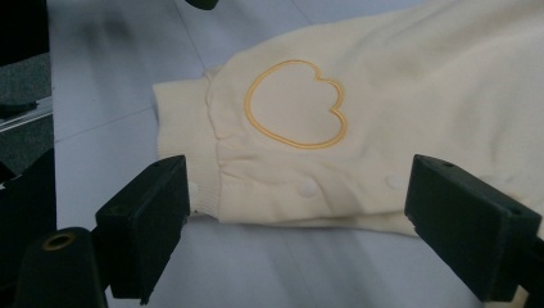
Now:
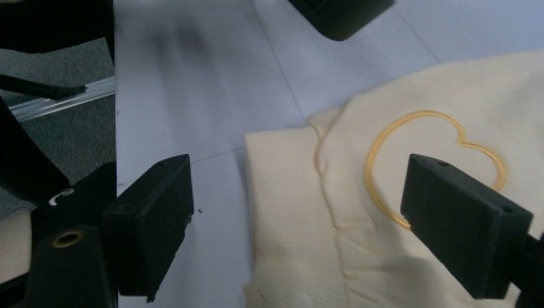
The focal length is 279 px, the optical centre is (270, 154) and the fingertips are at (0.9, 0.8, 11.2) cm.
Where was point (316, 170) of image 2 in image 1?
[205, 103]
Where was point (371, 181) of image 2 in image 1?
[249, 110]
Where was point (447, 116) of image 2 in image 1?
[308, 62]
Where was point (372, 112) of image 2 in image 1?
[251, 63]
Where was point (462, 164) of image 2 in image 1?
[316, 93]
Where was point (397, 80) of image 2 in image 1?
[270, 40]
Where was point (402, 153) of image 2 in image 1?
[274, 89]
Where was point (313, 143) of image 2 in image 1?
[205, 87]
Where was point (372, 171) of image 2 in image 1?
[250, 103]
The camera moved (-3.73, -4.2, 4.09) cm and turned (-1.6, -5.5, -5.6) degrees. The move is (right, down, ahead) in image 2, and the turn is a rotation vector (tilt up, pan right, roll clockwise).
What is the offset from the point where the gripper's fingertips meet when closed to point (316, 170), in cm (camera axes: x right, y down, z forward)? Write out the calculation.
Match in image 1: (205, 103)
Lens distortion: small
Without the rotation = (205, 103) rotated by (1.6, 5.5, 5.6) degrees = (238, 91)
Parallax in y = 91 - 170 = -79 px
Pixels from centre = 91 - 154 = -63 px
Depth = (focal length × move down - pixels from centre × move ahead) / parallax = (279 × (-4.2) - (-63) × 4.09) / (-79) = (-1171.8 - (-257.67)) / (-79) = -914.13 / (-79) = 11.6 cm
Right of the camera = (x - centre x) × depth / focal length = (316 - 270) × 11.6 / 279 = 1.9 cm
Down from the camera = (y - centre y) × depth / focal length = (170 - 154) × 11.6 / 279 = 0.7 cm
Offset = (right, down, depth) - fingertips = (1.9, 0.7, 11.6) - (0.9, 0.8, 11.2) = (1.0, -0.1, 0.4) cm
Between the fingers? yes
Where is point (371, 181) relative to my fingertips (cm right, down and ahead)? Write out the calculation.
Match in image 1: (249, 110)
Lens distortion: small
Without the rotation = (249, 110) rotated by (1.6, 5.5, 5.6) degrees = (281, 102)
Parallax in x = 281 - 371 = -90 px
Pixels from centre = 281 - 270 = 11 px
Depth = (focal length × move right - pixels from centre × move ahead) / parallax = (279 × (-3.73) - 11 × 4.09) / (-90) = (-1040.67 - 44.99) / (-90) = -1085.66 / (-90) = 12.1 cm
Right of the camera = (x - centre x) × depth / focal length = (371 - 270) × 12.1 / 279 = 4.4 cm
Down from the camera = (y - centre y) × depth / focal length = (181 - 154) × 12.1 / 279 = 1.2 cm
Offset = (right, down, depth) - fingertips = (4.4, 1.2, 12.1) - (0.9, 0.8, 11.2) = (3.5, 0.4, 0.9) cm
Between the fingers? maybe
